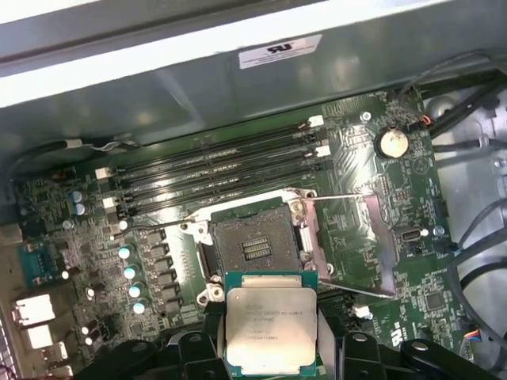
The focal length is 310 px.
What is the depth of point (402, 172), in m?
0.232
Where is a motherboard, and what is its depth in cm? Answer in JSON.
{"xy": [326, 189], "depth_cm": 23.1}
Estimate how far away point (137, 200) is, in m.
0.227
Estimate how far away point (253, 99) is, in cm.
17.9
